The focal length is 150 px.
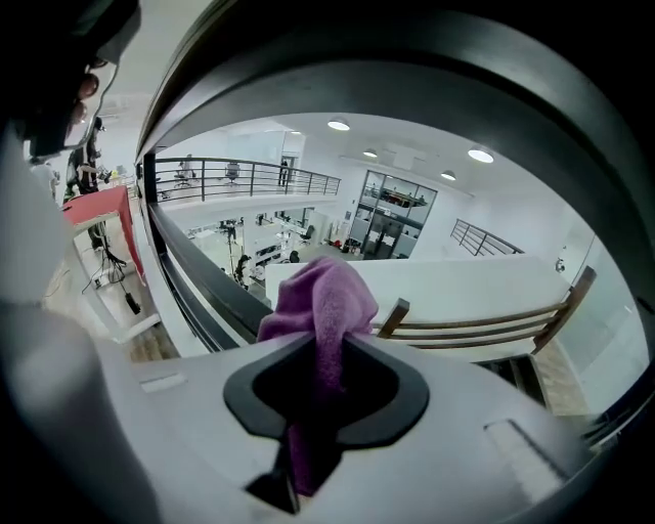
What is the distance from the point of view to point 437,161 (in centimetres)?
470.5

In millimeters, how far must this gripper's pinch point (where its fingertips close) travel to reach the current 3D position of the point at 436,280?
1675

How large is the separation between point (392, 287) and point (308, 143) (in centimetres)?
536.8

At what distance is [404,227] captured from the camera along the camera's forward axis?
276.46 inches

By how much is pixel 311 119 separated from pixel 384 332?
5.650 meters

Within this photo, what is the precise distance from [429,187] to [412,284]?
659.3 centimetres

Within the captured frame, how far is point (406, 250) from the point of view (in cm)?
727.9

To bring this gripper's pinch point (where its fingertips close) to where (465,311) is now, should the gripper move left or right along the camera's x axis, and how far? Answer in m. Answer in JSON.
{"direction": "right", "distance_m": 1.424}

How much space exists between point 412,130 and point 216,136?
8.002 metres

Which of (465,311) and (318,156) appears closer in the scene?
(465,311)

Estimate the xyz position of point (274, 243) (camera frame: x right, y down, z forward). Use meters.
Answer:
(-2.010, -0.486, 5.228)

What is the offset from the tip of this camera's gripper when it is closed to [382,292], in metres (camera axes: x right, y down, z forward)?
(0.591, 0.357, 1.605)

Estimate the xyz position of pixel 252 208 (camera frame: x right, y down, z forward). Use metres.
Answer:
(-1.960, -1.198, 3.459)

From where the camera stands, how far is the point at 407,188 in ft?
20.981

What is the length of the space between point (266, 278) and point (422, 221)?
22.979ft

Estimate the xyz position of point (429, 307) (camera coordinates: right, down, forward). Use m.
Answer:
(1.069, 0.557, 1.481)

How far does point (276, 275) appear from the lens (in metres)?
2.465

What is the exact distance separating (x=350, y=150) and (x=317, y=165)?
76.45 inches

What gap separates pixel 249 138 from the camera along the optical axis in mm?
5037

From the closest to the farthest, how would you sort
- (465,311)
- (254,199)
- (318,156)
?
(465,311), (254,199), (318,156)

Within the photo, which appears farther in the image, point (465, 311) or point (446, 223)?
point (446, 223)

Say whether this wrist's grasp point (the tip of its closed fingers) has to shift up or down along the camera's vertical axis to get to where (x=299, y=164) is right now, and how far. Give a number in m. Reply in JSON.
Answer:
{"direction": "up", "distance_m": 3.235}

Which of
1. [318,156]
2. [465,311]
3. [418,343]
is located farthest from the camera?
[318,156]

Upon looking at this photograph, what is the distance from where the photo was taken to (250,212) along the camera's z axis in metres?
3.473

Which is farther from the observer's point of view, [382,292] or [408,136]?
[408,136]

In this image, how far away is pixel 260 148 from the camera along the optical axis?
4988 millimetres

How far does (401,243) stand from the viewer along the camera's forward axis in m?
7.295
